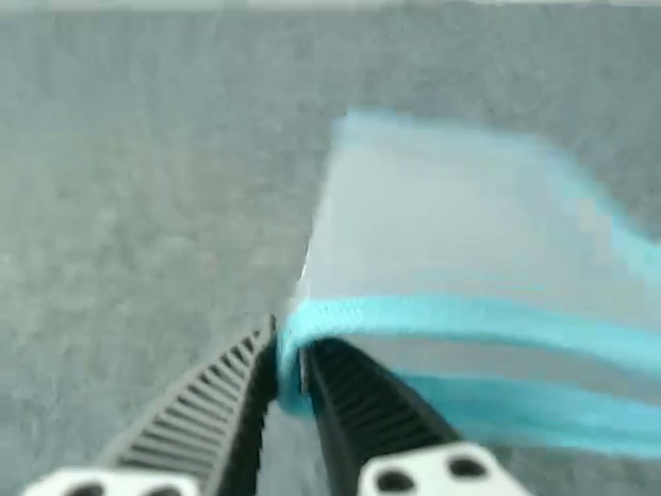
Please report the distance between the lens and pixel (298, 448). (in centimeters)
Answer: It's 18.5 centimeters away.
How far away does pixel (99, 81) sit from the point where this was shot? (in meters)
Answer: About 0.320 meters from the camera.
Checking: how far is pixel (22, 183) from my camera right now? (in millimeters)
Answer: 268 millimeters, roughly.
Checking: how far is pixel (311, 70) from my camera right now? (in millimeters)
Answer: 316 millimeters.
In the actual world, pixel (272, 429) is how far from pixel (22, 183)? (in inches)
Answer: Around 8.1 inches, point to point.
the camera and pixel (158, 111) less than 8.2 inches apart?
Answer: no
